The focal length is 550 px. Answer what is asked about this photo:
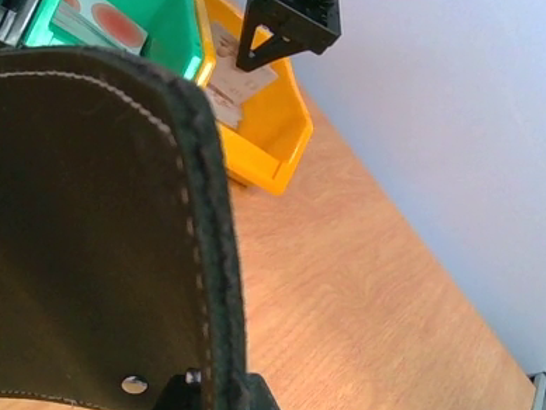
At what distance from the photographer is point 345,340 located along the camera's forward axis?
1.519ft

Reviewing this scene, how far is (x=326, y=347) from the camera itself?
1.435 feet

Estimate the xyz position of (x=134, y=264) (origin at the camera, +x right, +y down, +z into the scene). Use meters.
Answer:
(-0.024, 0.010, 0.093)

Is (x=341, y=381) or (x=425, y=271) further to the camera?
(x=425, y=271)

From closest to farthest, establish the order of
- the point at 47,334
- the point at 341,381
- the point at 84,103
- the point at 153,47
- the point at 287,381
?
1. the point at 84,103
2. the point at 47,334
3. the point at 287,381
4. the point at 341,381
5. the point at 153,47

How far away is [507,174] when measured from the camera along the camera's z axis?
70.7cm

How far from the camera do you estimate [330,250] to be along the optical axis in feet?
1.778

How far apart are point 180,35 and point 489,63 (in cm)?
42.6

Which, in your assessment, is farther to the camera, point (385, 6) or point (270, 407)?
point (385, 6)

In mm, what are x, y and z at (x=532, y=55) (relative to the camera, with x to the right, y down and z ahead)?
(303, -176, 681)

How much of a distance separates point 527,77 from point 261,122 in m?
0.354

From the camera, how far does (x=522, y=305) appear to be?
0.722m

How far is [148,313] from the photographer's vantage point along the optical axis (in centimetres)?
10.1

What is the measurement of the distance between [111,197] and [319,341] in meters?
0.371

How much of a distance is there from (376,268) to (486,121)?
10.19 inches

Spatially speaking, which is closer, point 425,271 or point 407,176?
point 425,271

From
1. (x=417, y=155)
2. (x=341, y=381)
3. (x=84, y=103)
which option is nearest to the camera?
(x=84, y=103)

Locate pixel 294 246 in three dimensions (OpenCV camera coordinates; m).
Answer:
(0.018, 0.037, 0.500)

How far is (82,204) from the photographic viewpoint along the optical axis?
8.8 centimetres

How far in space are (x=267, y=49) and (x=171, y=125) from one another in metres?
0.437

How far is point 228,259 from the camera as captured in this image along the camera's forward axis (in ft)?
0.228

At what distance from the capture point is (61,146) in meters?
0.081
